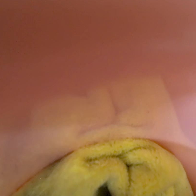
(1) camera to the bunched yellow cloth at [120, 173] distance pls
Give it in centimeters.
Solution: 8.3
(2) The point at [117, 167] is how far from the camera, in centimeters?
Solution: 8.5
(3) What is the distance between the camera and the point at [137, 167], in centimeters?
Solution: 8.7
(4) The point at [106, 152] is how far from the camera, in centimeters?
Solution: 9.5
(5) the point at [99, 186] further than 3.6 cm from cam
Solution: yes
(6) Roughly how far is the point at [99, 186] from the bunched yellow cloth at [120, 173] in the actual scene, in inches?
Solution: 0.5
